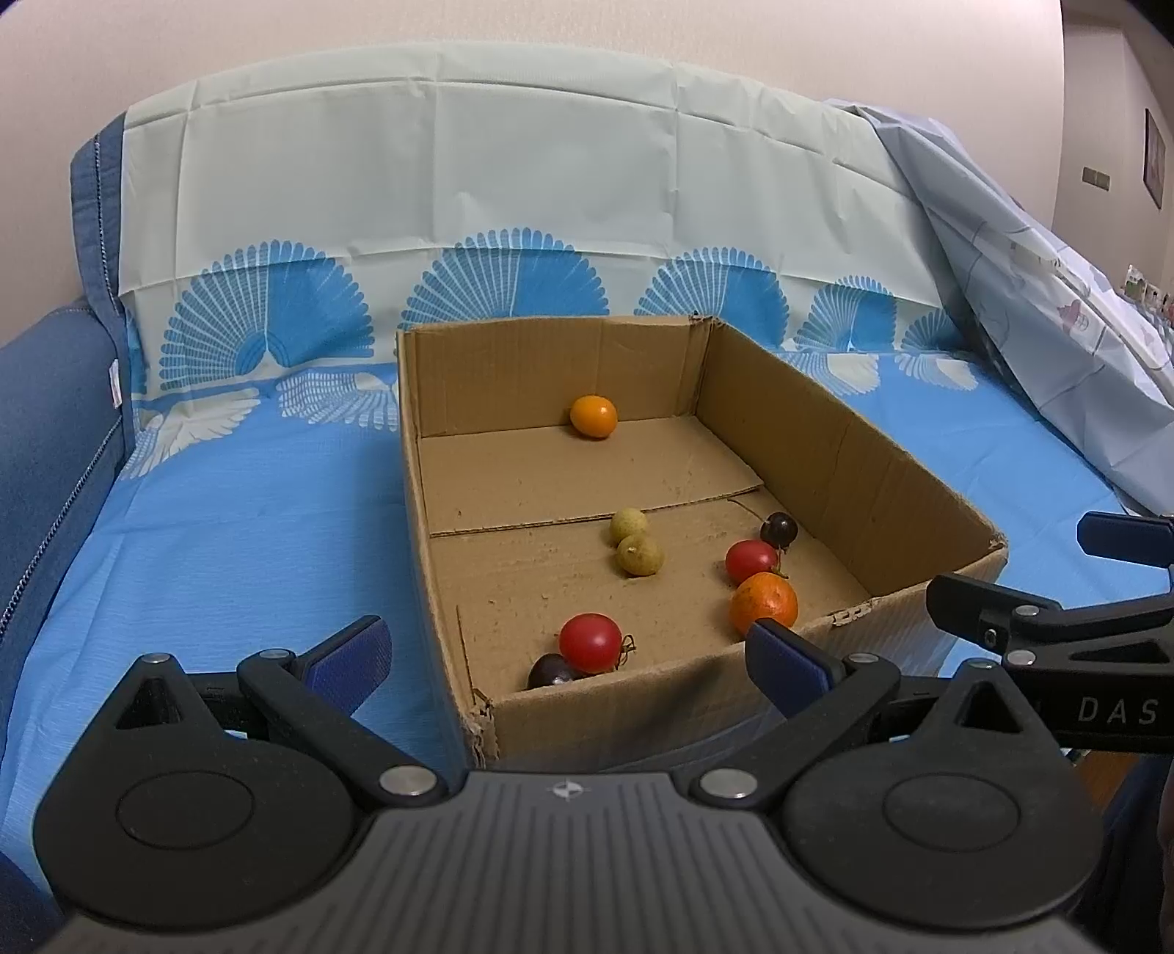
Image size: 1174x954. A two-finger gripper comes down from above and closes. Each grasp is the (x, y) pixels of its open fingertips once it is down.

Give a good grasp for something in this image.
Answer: [[598, 550], [671, 546]]

